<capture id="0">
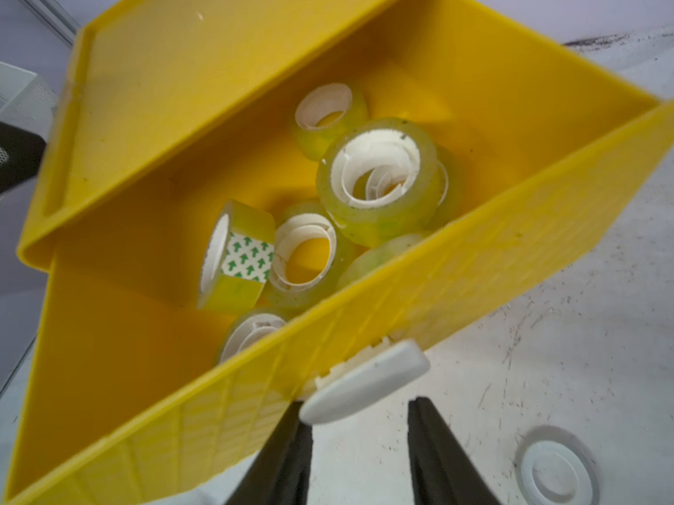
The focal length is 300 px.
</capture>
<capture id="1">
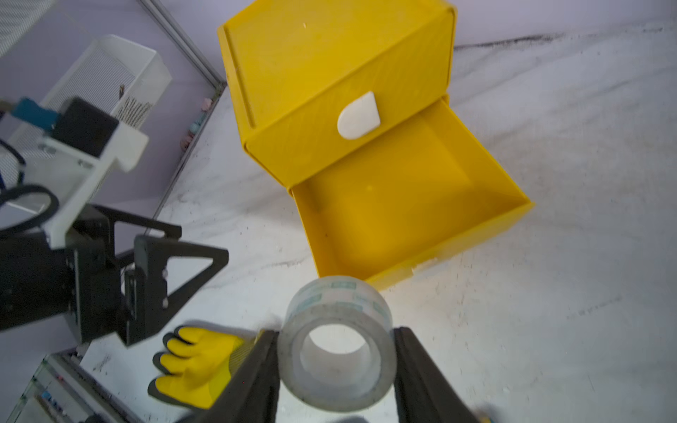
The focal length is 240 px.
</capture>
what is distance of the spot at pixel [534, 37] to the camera Roughly 0.400 metres.
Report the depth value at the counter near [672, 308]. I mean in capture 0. Roughly 0.204 metres.
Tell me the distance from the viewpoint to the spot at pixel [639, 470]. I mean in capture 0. Roughly 0.180 metres.
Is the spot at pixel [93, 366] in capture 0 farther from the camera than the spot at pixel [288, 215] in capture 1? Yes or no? No.
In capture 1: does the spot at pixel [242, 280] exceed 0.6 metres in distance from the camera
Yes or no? No.
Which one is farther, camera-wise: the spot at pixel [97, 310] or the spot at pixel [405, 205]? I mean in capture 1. The spot at pixel [405, 205].
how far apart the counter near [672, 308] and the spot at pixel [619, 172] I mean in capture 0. Roughly 0.236 metres.
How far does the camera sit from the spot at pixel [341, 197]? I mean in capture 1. Roughly 0.305 metres.
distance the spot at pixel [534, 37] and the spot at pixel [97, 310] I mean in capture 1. Roughly 0.640 metres.
